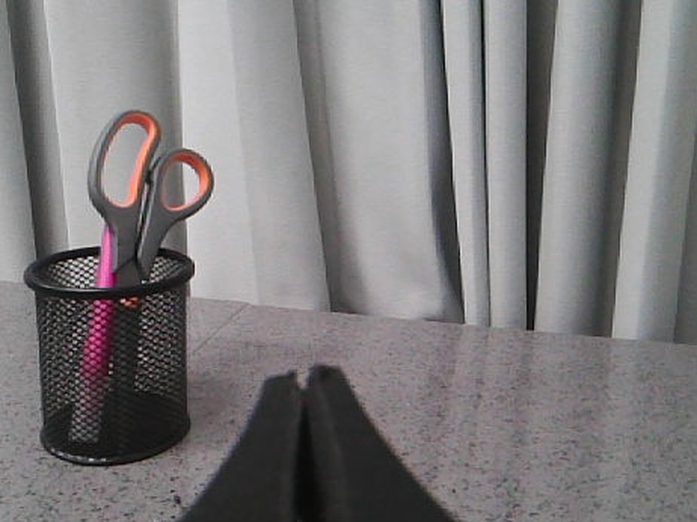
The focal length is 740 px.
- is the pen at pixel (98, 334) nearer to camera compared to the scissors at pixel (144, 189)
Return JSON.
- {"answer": true}
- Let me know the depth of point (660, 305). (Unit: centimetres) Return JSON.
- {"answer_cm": 59.9}
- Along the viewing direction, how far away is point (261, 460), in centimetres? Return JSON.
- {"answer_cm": 8.6}
